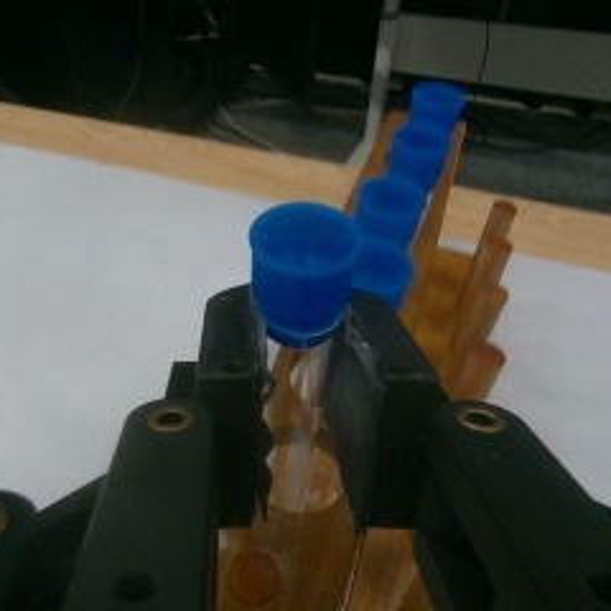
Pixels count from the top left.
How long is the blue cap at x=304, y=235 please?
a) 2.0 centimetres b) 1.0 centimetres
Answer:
a
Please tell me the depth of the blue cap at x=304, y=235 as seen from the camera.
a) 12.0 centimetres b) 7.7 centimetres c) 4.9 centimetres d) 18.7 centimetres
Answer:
b
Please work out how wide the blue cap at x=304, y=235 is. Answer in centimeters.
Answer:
1.3 centimetres
